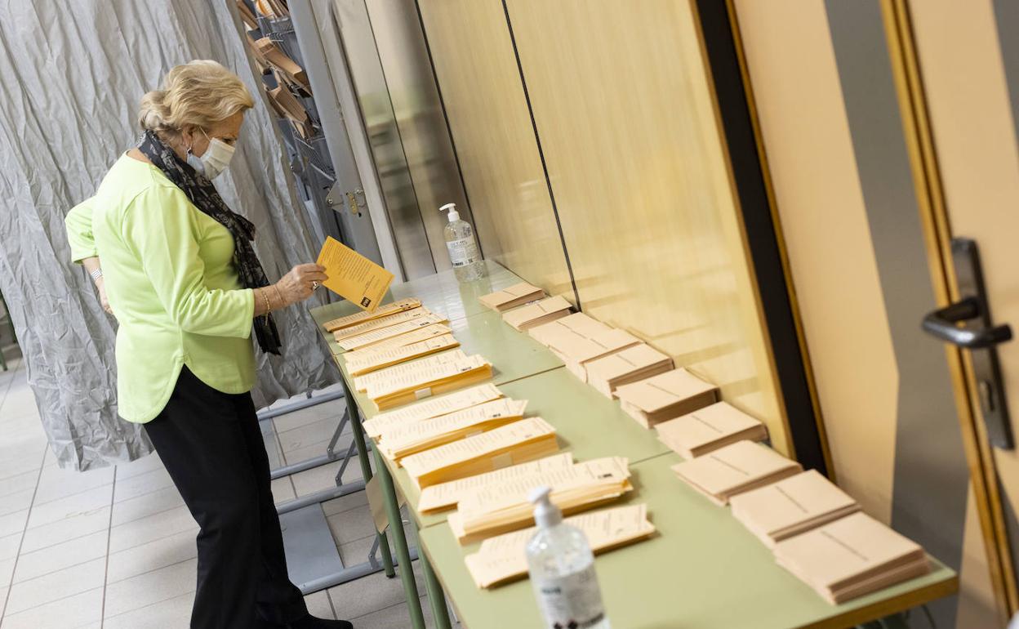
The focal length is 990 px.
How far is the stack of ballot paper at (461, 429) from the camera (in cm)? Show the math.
Endpoints: (382, 450), (527, 401)
True size ≈ 30.3 cm
Apparent size = √((527 - 382)² + (450 - 401)²) = 153 px
Distance from the camera = focal length · true size / apparent size = 990 · 30.3 / 153 = 196.1 cm
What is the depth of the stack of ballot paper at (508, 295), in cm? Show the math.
Endpoints: (484, 305), (539, 287)
True size ≈ 17.2 cm
Apparent size = √((539 - 484)² + (305 - 287)²) = 58 px
Distance from the camera = focal length · true size / apparent size = 990 · 17.2 / 58 = 293.6 cm
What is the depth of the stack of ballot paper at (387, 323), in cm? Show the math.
Endpoints: (334, 336), (428, 309)
True size ≈ 30.1 cm
Apparent size = √((428 - 334)² + (336 - 309)²) = 98 px
Distance from the camera = focal length · true size / apparent size = 990 · 30.1 / 98 = 304.1 cm
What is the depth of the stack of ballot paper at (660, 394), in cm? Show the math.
Endpoints: (625, 411), (710, 383)
True size ≈ 16.8 cm
Apparent size = √((710 - 625)² + (411 - 383)²) = 89 px
Distance from the camera = focal length · true size / apparent size = 990 · 16.8 / 89 = 186.9 cm
